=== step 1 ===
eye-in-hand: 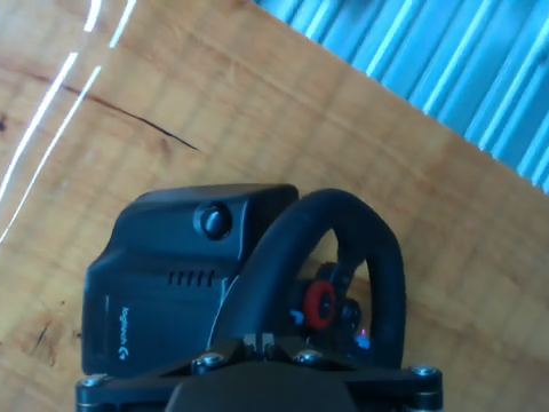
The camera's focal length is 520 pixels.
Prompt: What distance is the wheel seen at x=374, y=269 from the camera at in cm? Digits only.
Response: 43.6

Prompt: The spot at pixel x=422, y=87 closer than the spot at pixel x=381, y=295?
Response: No

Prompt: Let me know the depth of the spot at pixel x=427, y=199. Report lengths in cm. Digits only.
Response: 58.3

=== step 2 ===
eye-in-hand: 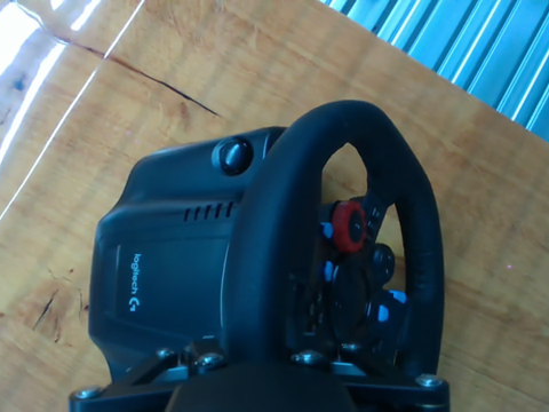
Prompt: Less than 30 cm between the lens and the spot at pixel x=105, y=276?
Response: No

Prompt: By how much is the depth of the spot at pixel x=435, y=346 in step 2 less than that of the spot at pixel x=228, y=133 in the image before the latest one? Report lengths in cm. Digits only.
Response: 11.5

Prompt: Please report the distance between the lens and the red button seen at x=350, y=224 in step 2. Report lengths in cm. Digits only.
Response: 34.7

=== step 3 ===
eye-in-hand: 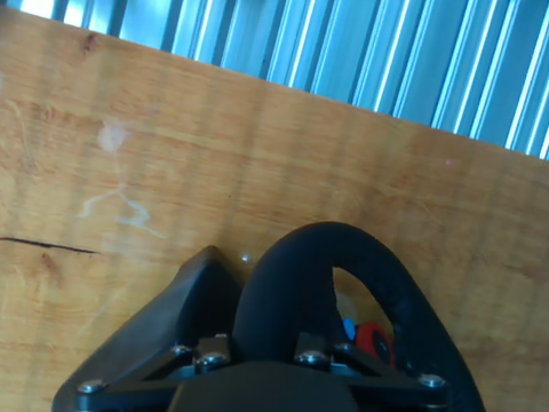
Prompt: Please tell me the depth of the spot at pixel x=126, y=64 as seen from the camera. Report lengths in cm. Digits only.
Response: 39.0

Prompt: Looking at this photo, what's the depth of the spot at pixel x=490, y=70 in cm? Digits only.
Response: 46.2

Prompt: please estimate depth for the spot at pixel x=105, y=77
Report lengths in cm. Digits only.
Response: 38.8

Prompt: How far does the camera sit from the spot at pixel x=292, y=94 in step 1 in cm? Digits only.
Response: 56.8

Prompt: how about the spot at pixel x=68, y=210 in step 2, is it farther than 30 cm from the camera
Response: Yes

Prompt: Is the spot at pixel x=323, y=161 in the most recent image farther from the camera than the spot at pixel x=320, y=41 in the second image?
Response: No

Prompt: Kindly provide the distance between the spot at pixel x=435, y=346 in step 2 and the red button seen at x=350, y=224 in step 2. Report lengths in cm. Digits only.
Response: 17.1

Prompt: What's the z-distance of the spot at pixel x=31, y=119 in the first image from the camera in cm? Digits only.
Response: 54.2

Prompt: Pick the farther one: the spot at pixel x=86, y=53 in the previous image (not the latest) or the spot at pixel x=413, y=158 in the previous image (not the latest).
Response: spot at pixel x=86, y=53 in the previous image (not the latest)

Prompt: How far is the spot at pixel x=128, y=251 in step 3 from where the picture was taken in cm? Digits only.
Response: 41.8

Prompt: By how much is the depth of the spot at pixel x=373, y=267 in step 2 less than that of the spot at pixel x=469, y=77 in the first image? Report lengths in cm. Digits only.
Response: 19.3

